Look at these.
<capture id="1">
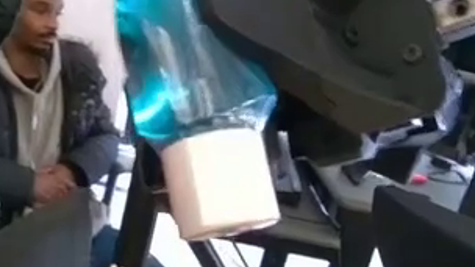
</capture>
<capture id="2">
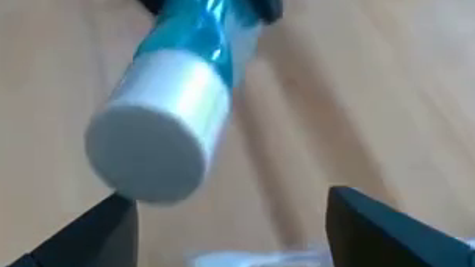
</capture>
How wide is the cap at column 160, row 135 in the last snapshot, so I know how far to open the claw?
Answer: Roughly 0.021 m.
